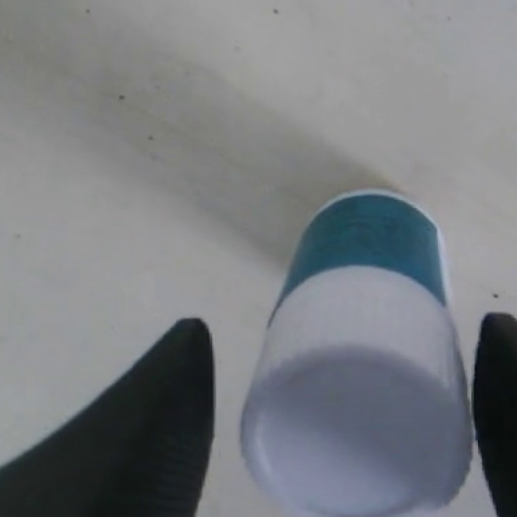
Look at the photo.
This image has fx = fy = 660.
(1) What left-right shift would put the TCP in line with the teal bottle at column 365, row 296? I need it in millimeters. Just the number. Count right as positive.
Solution: +4
(2) Based on the wrist camera, what up or down move of the end effector aligns it with the teal bottle? I need it in millimeters. Just the number. Count up as positive.
Solution: +16
